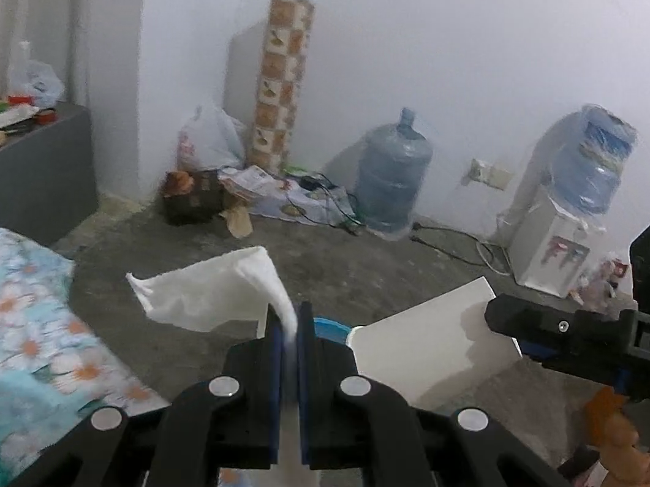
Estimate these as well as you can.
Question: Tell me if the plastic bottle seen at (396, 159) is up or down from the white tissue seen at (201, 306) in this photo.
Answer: up

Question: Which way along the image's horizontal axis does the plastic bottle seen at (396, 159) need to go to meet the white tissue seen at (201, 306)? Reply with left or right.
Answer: left

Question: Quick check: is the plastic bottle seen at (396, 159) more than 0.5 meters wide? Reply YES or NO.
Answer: NO

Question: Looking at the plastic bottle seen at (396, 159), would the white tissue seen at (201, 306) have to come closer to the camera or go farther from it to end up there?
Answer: farther

